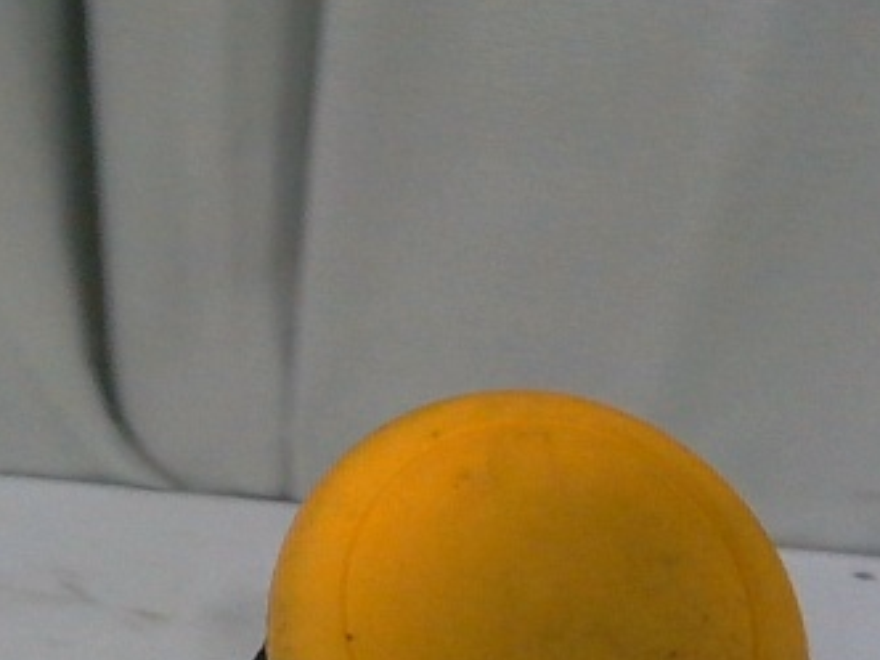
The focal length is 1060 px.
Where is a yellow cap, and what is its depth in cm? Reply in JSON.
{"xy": [536, 637], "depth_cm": 6.7}
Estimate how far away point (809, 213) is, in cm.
32.3
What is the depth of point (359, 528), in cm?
7.1
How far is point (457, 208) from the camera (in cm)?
33.2
